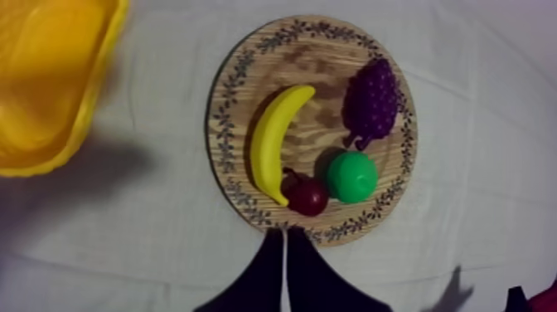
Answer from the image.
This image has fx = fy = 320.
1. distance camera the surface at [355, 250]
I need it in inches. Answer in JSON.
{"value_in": 18.4}
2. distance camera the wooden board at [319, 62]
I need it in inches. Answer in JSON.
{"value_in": 17.2}
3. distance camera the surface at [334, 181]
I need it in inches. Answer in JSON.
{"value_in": 16.4}
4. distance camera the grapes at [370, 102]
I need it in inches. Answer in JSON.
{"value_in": 16.8}
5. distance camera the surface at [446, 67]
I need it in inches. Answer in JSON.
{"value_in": 21.3}
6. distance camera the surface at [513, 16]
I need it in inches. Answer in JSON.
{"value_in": 24.8}
